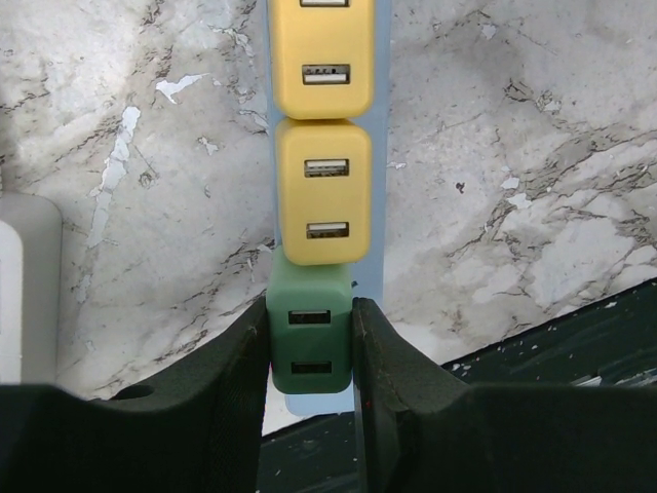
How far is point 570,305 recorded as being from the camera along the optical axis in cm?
23.8

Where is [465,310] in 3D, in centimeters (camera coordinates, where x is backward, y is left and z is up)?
(-23.0, -7.1, -3.3)

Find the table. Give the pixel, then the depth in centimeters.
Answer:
[563, 205], 21.8 centimeters

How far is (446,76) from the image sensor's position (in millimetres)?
190

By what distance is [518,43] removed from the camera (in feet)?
0.620

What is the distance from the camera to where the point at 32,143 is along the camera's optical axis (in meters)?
0.177

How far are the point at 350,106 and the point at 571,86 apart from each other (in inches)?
5.33

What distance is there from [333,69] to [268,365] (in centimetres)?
7.9

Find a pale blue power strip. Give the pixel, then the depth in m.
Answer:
[381,185], 0.169 m

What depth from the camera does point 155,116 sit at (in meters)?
0.180

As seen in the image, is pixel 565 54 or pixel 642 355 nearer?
pixel 565 54

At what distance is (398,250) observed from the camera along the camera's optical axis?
21.4 cm

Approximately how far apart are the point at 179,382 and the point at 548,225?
200 millimetres

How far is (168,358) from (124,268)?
5.0 centimetres

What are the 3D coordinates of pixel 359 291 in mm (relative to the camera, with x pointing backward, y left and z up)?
(-184, -13, -19)

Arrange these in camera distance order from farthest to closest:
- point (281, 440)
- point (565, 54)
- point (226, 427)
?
point (281, 440) → point (565, 54) → point (226, 427)

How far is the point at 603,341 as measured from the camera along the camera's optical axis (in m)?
0.250

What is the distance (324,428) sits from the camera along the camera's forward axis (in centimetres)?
24.5

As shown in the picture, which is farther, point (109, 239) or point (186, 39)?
point (109, 239)
